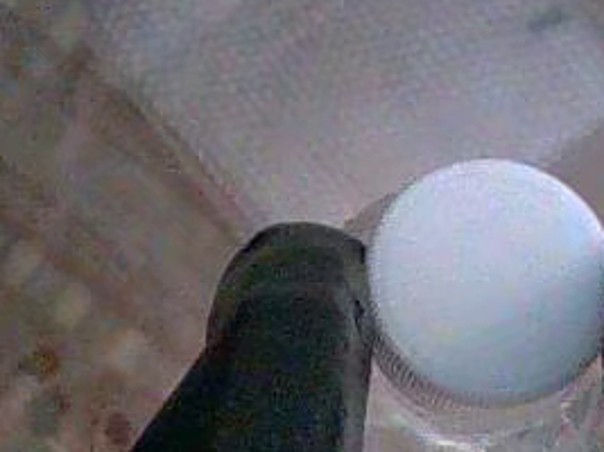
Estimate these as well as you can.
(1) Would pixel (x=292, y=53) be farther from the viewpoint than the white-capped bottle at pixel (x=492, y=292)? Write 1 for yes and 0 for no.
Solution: 1
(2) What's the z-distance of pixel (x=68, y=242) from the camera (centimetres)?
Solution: Roughly 71.2 cm from the viewpoint.
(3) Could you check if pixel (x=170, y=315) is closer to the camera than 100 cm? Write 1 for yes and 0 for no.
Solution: 1
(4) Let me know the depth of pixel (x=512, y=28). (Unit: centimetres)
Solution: Roughly 62.3 cm from the viewpoint.
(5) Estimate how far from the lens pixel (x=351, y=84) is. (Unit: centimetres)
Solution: That's 65.0 cm.
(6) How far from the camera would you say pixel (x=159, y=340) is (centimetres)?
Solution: I'd say 69.6 cm.
